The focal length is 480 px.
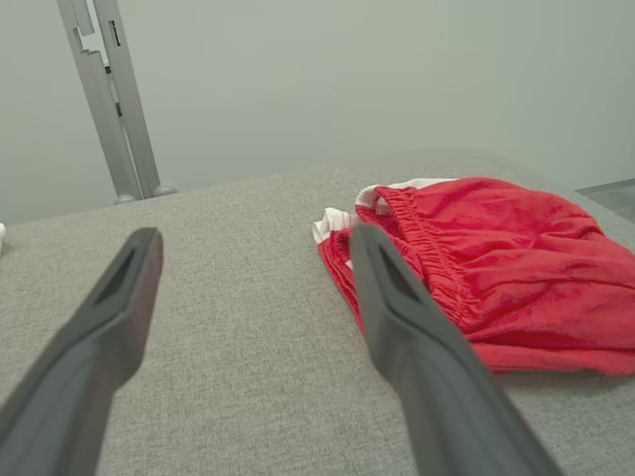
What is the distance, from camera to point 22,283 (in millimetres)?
325

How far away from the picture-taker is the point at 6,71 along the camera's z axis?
58.8cm

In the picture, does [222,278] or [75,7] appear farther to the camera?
[75,7]

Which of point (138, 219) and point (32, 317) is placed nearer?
point (32, 317)

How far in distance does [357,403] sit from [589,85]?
0.864 meters

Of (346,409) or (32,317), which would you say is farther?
(32,317)

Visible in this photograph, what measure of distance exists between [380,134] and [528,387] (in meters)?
0.621

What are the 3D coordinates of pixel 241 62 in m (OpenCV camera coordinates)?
(-0.114, -0.265, 0.693)

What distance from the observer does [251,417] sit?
237mm

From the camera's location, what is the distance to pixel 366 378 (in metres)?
0.257

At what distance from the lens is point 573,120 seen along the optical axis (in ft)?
3.024

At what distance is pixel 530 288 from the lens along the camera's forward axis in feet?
0.825

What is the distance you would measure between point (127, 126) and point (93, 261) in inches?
16.18

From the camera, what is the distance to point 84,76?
62.9 centimetres

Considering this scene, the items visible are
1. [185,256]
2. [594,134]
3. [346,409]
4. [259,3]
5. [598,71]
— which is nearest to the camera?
[346,409]

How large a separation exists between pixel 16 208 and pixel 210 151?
0.324m

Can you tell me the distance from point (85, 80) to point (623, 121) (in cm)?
95.4

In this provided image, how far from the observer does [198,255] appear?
13.78 inches

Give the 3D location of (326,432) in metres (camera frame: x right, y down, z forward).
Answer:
(0.003, 0.091, 0.232)

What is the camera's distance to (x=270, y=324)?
0.288 meters

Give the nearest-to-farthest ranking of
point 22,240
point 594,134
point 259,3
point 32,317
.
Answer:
point 32,317 → point 22,240 → point 259,3 → point 594,134

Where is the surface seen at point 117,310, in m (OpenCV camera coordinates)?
(-0.034, 0.013, 0.078)

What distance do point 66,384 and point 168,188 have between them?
736mm
